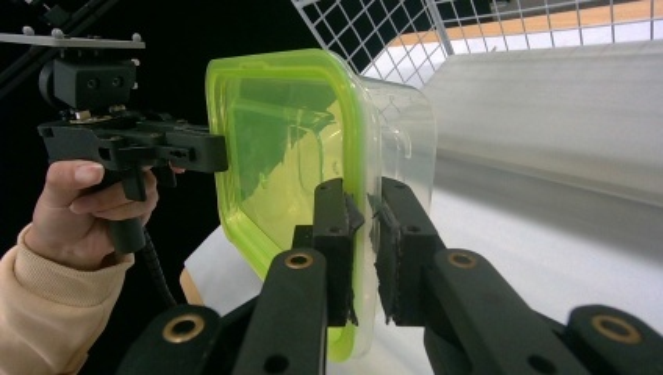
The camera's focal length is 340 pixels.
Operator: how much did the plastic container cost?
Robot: I can't tell the container's price from a photo.
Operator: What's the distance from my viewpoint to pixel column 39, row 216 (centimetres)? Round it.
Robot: 25
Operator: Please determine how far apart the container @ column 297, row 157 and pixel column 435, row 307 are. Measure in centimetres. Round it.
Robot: 13
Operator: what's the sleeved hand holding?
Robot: It's holding the handle of a black gripper device.
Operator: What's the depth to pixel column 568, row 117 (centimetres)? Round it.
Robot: 29
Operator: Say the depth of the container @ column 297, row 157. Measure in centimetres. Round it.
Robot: 18
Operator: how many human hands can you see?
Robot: There's one human hand in view.
